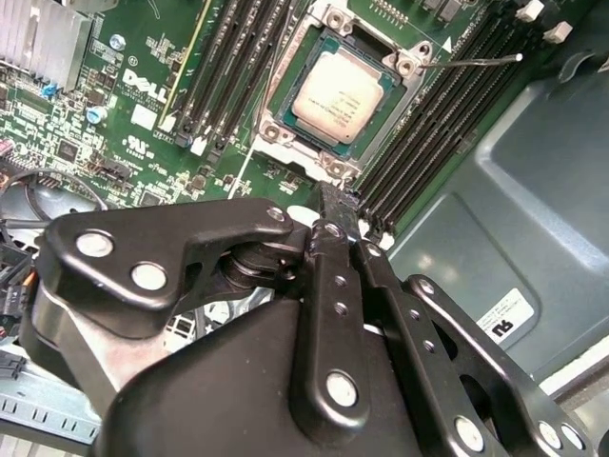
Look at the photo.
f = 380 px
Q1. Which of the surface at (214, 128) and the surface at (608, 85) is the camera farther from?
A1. The surface at (214, 128).

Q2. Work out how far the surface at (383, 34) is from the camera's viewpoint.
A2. 8.0 in.

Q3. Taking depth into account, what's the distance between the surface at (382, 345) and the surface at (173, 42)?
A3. 7.7 in.

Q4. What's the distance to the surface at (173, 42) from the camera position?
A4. 8.1 in.

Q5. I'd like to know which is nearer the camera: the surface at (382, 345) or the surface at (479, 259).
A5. The surface at (382, 345).

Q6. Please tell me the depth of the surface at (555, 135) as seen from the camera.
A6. 7.4 in.

